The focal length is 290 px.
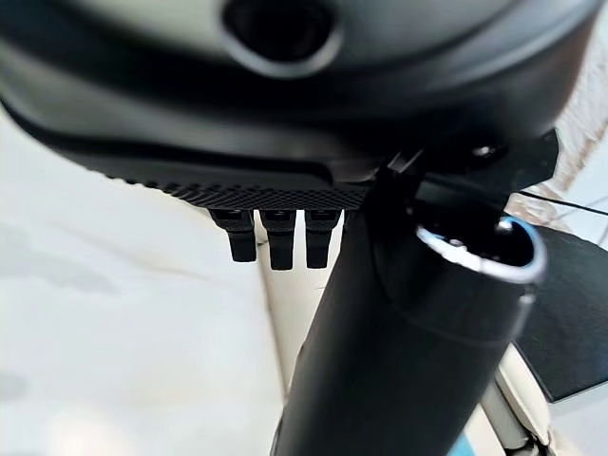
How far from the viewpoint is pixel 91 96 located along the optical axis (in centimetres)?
6.9

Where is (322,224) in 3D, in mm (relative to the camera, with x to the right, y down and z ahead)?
(2, -7, 143)

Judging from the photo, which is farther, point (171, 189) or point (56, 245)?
point (56, 245)

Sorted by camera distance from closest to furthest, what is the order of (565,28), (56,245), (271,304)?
(565,28), (56,245), (271,304)

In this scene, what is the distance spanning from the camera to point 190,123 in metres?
0.07

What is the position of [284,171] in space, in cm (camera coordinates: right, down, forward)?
(-0.8, -1.6, 6.8)

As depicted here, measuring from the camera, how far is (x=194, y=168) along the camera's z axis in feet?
0.23

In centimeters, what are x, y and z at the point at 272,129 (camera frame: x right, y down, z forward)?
(-1.0, -2.3, 6.1)

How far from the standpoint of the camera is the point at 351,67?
0.05 metres

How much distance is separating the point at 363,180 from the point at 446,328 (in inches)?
1.77

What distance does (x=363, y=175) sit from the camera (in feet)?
0.23

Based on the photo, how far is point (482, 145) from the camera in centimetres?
6.3

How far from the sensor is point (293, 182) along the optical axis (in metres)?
0.07

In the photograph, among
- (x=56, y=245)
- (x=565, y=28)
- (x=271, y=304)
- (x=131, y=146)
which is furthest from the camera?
(x=271, y=304)

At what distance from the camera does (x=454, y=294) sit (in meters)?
0.07

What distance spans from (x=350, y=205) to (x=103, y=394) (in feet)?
1.17

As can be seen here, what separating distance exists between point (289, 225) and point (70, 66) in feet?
0.37

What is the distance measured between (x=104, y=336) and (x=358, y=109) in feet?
1.31

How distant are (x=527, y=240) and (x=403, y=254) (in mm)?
29

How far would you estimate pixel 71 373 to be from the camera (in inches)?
11.30

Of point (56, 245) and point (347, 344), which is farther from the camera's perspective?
point (56, 245)

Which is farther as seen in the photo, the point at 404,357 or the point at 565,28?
the point at 404,357
